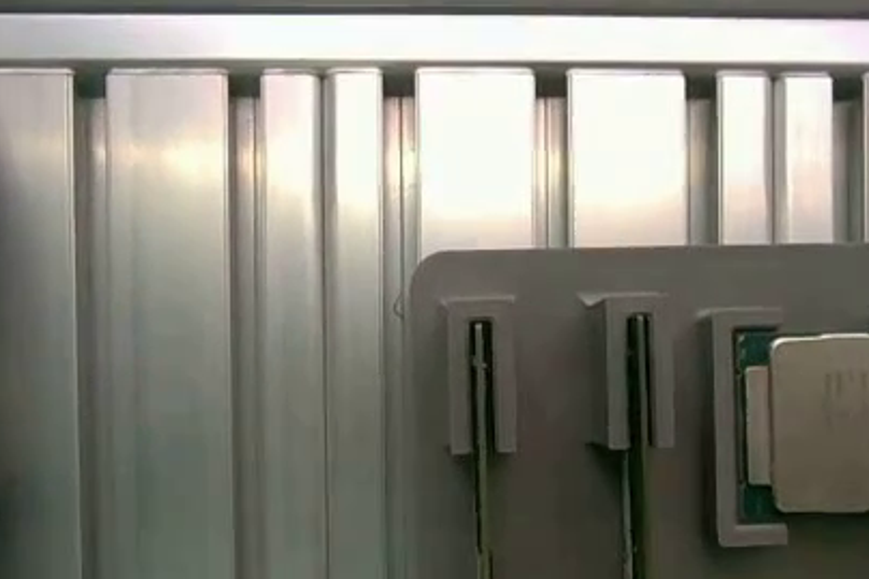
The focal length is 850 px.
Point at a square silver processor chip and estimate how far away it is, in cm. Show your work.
Location: (848, 425)
Edge pixels: (846, 334), (846, 511)
Size in pixels = 511 − 334 = 177 px
Physical size ≈ 4.3 cm
Distance from the camera = focal length × physical size / size in pixels = 850 × 4.3 / 177 = 20.6 cm
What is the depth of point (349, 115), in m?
0.22
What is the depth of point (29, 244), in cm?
21.7
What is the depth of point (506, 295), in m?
0.21
